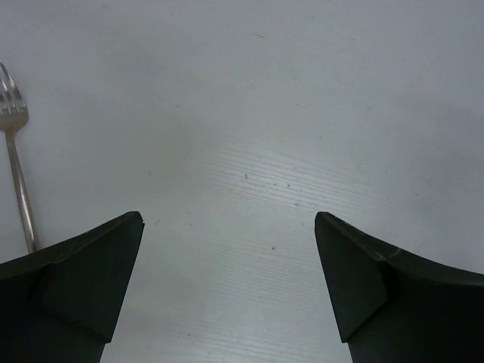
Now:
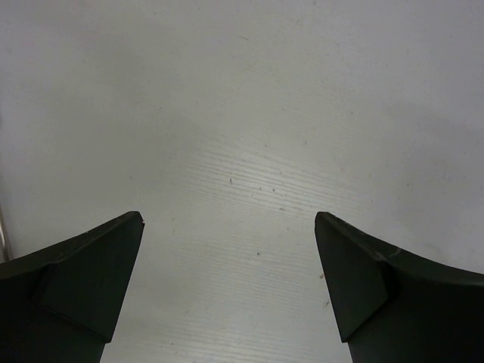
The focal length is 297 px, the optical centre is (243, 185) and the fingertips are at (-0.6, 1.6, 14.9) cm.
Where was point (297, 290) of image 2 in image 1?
[312, 285]
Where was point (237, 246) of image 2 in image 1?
[252, 241]
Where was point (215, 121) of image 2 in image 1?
[231, 118]
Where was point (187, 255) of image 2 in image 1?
[202, 248]
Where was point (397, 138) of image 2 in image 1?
[414, 134]
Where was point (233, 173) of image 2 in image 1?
[249, 169]
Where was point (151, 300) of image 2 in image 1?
[167, 292]
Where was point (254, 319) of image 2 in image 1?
[269, 313]
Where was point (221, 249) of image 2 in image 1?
[236, 243]
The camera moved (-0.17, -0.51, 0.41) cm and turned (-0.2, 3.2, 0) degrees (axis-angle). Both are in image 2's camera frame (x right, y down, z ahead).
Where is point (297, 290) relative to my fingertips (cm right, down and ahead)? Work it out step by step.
Same point in image 1: (312, 285)
Lens distortion: small
Corrected for the turn = (312, 285) rotated by (0.2, -3.2, 0) degrees = (295, 283)
Disparity in y = 283 - 290 = -7 px, too small to triangulate
Depth ≈ 28.0 cm
Right of the camera = (x - centre x) × depth / focal length = (297 - 243) × 28.0 / 297 = 5.1 cm
Down from the camera = (y - centre y) × depth / focal length = (290 - 185) × 28.0 / 297 = 9.9 cm
From the fingertips = (right, down, depth) - fingertips = (5.1, 9.9, 28.0) - (-0.6, 1.6, 14.9) = (5.7, 8.3, 13.1) cm
Between the fingers? no
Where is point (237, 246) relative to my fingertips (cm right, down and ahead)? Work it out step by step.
Same point in image 1: (252, 241)
Lens distortion: small
Corrected for the turn = (252, 241) rotated by (0.2, -3.2, 0) degrees = (235, 240)
Disparity in y = 240 - 246 = -6 px, too small to triangulate
Depth ≈ 27.1 cm
Right of the camera = (x - centre x) × depth / focal length = (237 - 243) × 27.1 / 297 = -0.5 cm
Down from the camera = (y - centre y) × depth / focal length = (246 - 185) × 27.1 / 297 = 5.6 cm
From the fingertips = (right, down, depth) - fingertips = (-0.5, 5.6, 27.1) - (-0.6, 1.6, 14.9) = (0.1, 4.0, 12.2) cm
Between the fingers? no
